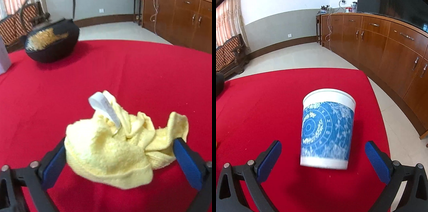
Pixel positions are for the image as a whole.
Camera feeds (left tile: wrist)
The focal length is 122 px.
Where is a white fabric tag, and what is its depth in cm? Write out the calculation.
Pixel: (105, 107)
Edges: (93, 94), (119, 128)
Size in pixels = sqrt((119 - 93)^2 + (128 - 94)^2) = 43 px
Physical size: about 3.0 cm
Depth = focal length * physical size / size in pixels = 122 * 3.0 / 43 = 8.5 cm
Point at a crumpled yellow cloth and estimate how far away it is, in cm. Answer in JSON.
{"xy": [123, 147], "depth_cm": 7.7}
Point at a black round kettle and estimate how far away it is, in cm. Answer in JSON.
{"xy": [51, 45], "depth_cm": 20.3}
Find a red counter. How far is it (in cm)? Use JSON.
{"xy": [145, 79], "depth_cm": 19.7}
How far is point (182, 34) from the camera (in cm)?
114.7
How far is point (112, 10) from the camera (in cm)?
189.0
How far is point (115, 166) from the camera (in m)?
0.072
